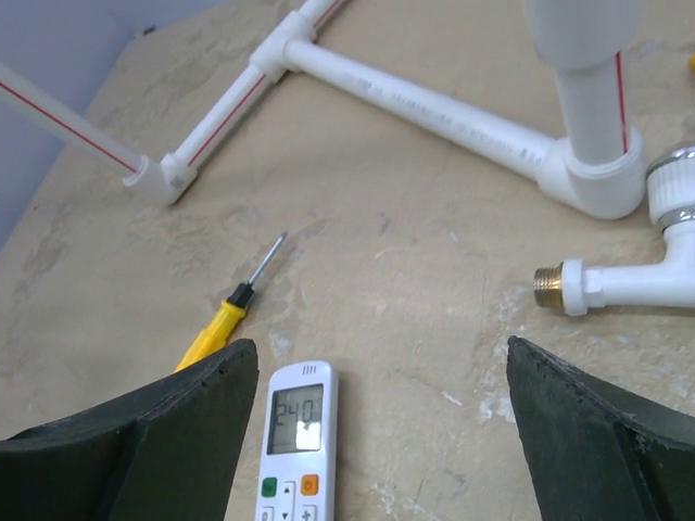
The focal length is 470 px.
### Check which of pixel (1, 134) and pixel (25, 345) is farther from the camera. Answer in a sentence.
Between pixel (1, 134) and pixel (25, 345), the greater distance from the camera belongs to pixel (1, 134).

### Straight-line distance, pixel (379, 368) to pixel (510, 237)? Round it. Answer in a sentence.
A straight line from pixel (379, 368) to pixel (510, 237) would be 11 cm long.

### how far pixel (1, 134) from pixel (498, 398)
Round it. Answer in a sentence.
In the real scene, pixel (1, 134) and pixel (498, 398) are separated by 79 cm, point to point.

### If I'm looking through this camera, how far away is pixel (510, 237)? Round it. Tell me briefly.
Pixel (510, 237) is at a depth of 27 cm.

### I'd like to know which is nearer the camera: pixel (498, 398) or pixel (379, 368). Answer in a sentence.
In this photo, of pixel (498, 398) and pixel (379, 368), the one closer to the camera is pixel (498, 398).

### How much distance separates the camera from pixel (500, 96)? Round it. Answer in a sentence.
Relative to the camera, pixel (500, 96) sits at a depth of 32 cm.

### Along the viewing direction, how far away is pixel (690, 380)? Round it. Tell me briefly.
Pixel (690, 380) appears at a camera distance of 19 cm.

